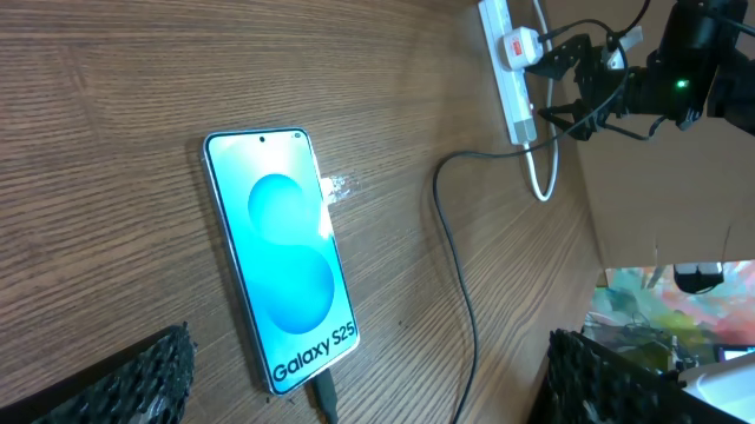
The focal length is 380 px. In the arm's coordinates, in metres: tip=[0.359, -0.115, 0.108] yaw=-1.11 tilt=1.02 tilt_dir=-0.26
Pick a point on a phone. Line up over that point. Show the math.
Phone: pixel (261, 163)
Going straight down, the gripper lands at: (178, 324)
Gap right in the picture ≈ 0.031 m
Gap up in the picture ≈ 0.087 m
Picture right, in the arm's axes = (cos(yaw), sin(yaw)) = (cos(-1.11), sin(-1.11)) = (0.445, -0.896)
Picture up, in the arm's axes = (-sin(yaw), cos(yaw)) = (0.896, 0.445)
Move = gap right × picture right + gap up × picture up = 0.031 × (0.445, -0.896) + 0.087 × (0.896, 0.445) = (0.092, 0.011) m
Goal = tip + move = (0.359, -0.115) + (0.092, 0.011) = (0.451, -0.104) m
Distance to move = √(0.092² + 0.011²) = 0.093 m
Lined up to begin with (within 0.02 m)? 0.093 ≥ 0.02, so no
